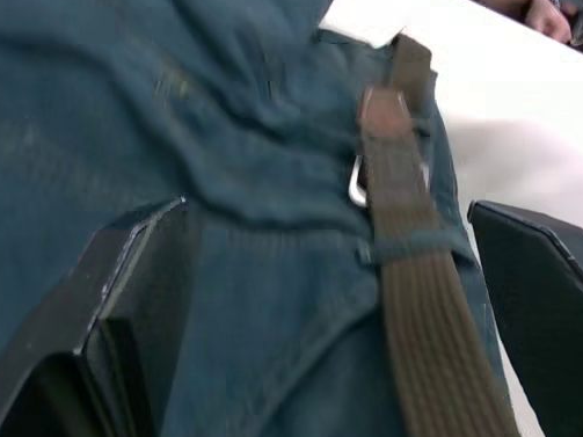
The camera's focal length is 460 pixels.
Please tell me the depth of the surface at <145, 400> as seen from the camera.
approx. 2.7 inches
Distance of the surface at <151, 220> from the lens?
approx. 3.1 inches
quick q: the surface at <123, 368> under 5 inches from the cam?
yes
